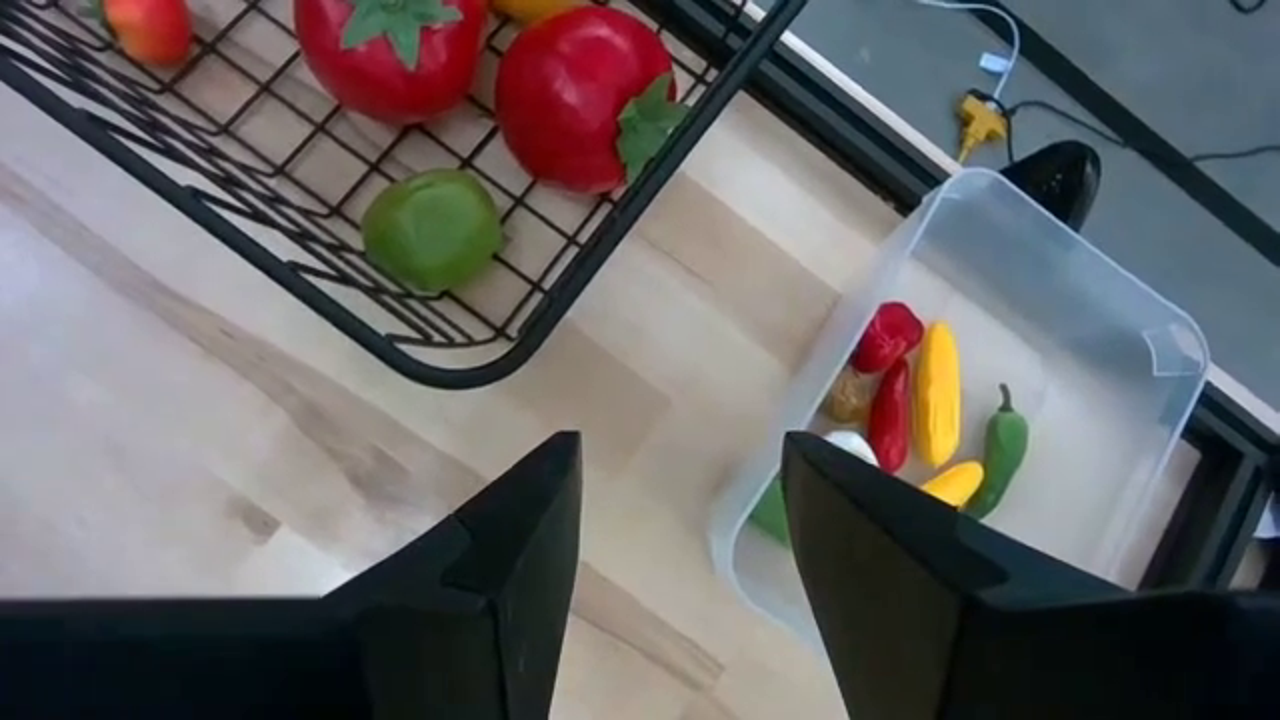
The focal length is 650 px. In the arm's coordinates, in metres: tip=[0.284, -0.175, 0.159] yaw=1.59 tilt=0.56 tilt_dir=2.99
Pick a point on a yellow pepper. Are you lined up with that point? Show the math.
Yellow pepper: at (935, 409)
Going straight down, the gripper lands at: (616, 474)
Gap right in the picture ≈ 0.138 m
Gap up in the picture ≈ 0.028 m
Picture right, in the arm's axes = (cos(yaw), sin(yaw)) = (cos(1.59), sin(1.59)) = (-0.019, 1.000)
Picture up, in the arm's axes = (-sin(yaw), cos(yaw)) = (-1.000, -0.019)
Move = gap right × picture right + gap up × picture up = 0.138 × (-0.019, 1.000) + 0.028 × (-1.000, -0.019) = (-0.031, 0.137) m
Goal = tip + move = (0.284, -0.175) + (-0.031, 0.137) = (0.253, -0.038) m
Distance to move = √((-0.031)² + 0.137²) = 0.140 m
Lined up (within 0.02 m)? 0.140 ≥ 0.02, so no
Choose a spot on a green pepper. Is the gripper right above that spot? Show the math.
Green pepper: at (1007, 427)
Going straight down, the gripper lands at: (616, 474)
Gap right in the picture ≈ 0.173 m
Gap up in the picture ≈ 0.021 m
Picture right, in the arm's axes = (cos(yaw), sin(yaw)) = (cos(1.59), sin(1.59)) = (-0.019, 1.000)
Picture up, in the arm's axes = (-sin(yaw), cos(yaw)) = (-1.000, -0.019)
Move = gap right × picture right + gap up × picture up = 0.173 × (-0.019, 1.000) + 0.021 × (-1.000, -0.019) = (-0.024, 0.173) m
Goal = tip + move = (0.284, -0.175) + (-0.024, 0.173) = (0.260, -0.002) m
Distance to move = √((-0.024)² + 0.173²) = 0.175 m
Lined up (within 0.02 m)? 0.175 ≥ 0.02, so no
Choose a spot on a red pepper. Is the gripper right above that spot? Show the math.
Red pepper: at (895, 331)
Going straight down, the gripper lands at: (616, 474)
Gap right in the picture ≈ 0.116 m
Gap up in the picture ≈ 0.060 m
Picture right, in the arm's axes = (cos(yaw), sin(yaw)) = (cos(1.59), sin(1.59)) = (-0.019, 1.000)
Picture up, in the arm's axes = (-sin(yaw), cos(yaw)) = (-1.000, -0.019)
Move = gap right × picture right + gap up × picture up = 0.116 × (-0.019, 1.000) + 0.060 × (-1.000, -0.019) = (-0.062, 0.115) m
Goal = tip + move = (0.284, -0.175) + (-0.062, 0.115) = (0.222, -0.060) m
Distance to move = √((-0.062)² + 0.115²) = 0.131 m
Lined up (within 0.02 m)? 0.131 ≥ 0.02, so no
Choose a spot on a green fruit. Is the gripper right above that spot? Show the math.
Green fruit: at (429, 223)
Going straight down, the gripper lands at: (616, 474)
Gap right in the picture ≈ -0.073 m
Gap up in the picture ≈ 0.087 m
Picture right, in the arm's axes = (cos(yaw), sin(yaw)) = (cos(1.59), sin(1.59)) = (-0.019, 1.000)
Picture up, in the arm's axes = (-sin(yaw), cos(yaw)) = (-1.000, -0.019)
Move = gap right × picture right + gap up × picture up = -0.073 × (-0.019, 1.000) + 0.087 × (-1.000, -0.019) = (-0.086, -0.075) m
Goal = tip + move = (0.284, -0.175) + (-0.086, -0.075) = (0.198, -0.250) m
Distance to move = √((-0.086)² + (-0.075)²) = 0.114 m
Lined up (within 0.02 m)? 0.114 ≥ 0.02, so no
